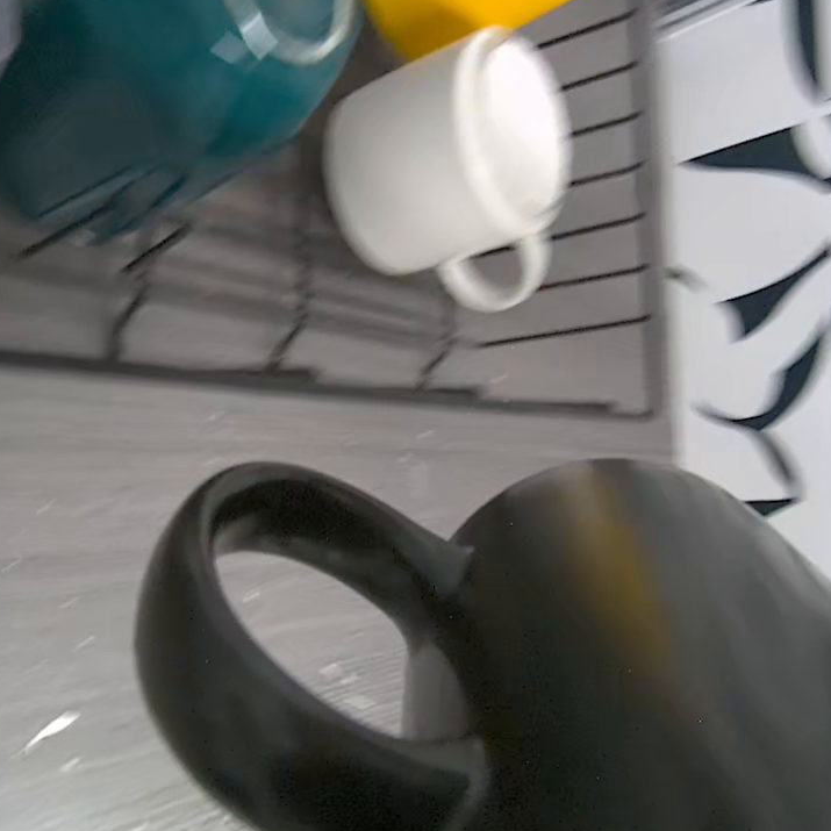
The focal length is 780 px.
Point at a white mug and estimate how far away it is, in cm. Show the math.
Location: (446, 142)
Endpoints: (346, 238), (569, 134)
Span in the image = sqrt((569 - 346)^2 + (238 - 134)^2) = 246 px
Physical span ≈ 10.9 cm
Depth = focal length * physical span / span in the image = 780 * 10.9 / 246 = 34.6 cm
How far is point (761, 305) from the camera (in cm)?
74.1
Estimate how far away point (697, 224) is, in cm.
78.0
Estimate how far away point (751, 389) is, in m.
0.746
